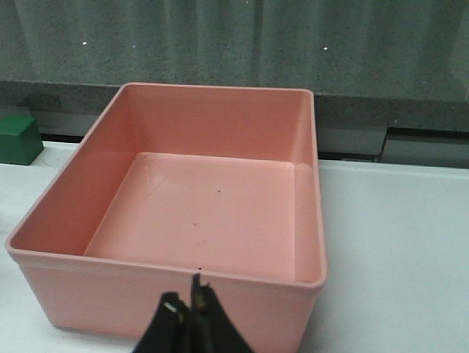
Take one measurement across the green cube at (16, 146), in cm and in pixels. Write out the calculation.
Real size ≈ 6.6 cm
Opposite edges: (16, 116), (16, 163)
Apparent size = 163 - 116 = 47 px
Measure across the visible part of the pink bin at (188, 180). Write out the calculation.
Real size ≈ 24.0 cm
Opposite edges: (27, 214), (322, 225)
Apparent size = sqrt((322 - 27)^2 + (225 - 214)^2) = 295 px
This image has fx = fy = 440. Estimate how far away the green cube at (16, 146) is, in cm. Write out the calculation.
Distance from the camera = focal length * real size / apparent size = 440 * 6.6 / 47 = 61.8 cm
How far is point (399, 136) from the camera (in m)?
0.571
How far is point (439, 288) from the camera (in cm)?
42.0
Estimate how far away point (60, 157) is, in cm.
63.0
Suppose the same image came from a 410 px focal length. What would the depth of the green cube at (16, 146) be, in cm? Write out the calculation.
Distance from the camera = focal length * real size / apparent size = 410 * 6.6 / 47 = 57.6 cm
